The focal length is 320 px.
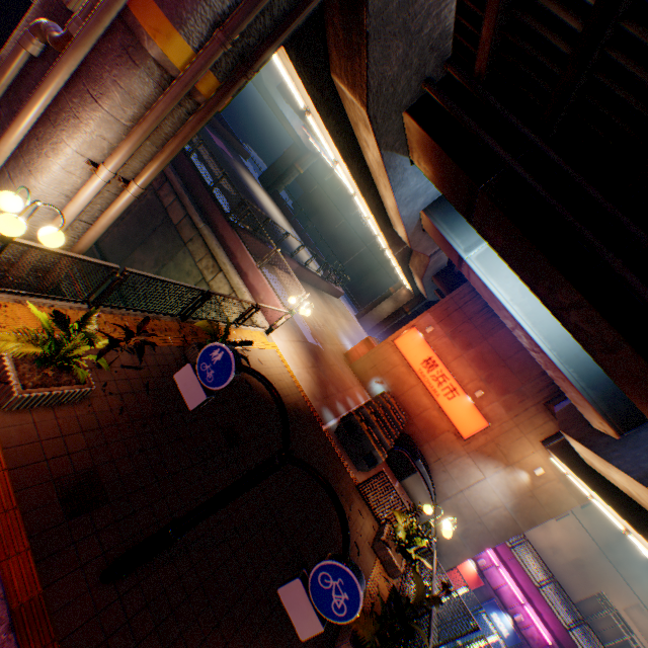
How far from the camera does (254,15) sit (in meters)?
4.44

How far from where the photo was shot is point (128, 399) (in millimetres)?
6121

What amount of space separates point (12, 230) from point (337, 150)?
772 centimetres

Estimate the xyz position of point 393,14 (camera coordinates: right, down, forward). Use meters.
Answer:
(1.12, -4.99, 5.23)

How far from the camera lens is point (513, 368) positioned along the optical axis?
57.5 feet

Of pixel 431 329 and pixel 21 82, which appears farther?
pixel 431 329

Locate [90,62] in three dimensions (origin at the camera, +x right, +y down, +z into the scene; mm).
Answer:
(-3396, -3809, 4715)

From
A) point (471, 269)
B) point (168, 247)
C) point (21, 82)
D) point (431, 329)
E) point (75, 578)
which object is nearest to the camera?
point (75, 578)

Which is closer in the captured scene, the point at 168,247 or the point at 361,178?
the point at 361,178

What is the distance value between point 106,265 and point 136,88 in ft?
10.2

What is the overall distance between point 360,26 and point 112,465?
8.13 m

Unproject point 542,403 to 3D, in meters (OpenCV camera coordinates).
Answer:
(11.39, 4.15, 16.91)

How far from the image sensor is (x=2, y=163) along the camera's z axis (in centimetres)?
492

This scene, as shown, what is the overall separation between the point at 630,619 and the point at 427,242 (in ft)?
156

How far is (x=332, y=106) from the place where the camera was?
25.8 ft

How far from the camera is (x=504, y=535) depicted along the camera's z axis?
55.8 feet

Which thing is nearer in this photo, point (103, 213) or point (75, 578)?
point (75, 578)

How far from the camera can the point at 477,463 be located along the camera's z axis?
58.2ft

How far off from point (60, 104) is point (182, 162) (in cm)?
1290

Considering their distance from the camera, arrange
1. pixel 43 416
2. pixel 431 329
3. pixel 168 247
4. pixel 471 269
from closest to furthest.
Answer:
pixel 43 416 → pixel 471 269 → pixel 168 247 → pixel 431 329

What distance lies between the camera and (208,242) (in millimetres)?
14938

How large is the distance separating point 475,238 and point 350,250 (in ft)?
120

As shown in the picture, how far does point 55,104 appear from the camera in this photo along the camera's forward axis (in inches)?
194
